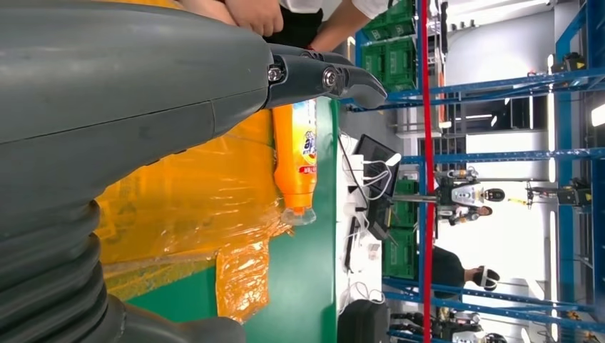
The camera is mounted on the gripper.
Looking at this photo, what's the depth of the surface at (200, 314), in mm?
Maybe 401 mm.
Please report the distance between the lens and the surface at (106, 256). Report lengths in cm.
The surface at (106, 256) sits about 29 cm away.
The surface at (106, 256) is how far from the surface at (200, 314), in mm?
roughly 161 mm
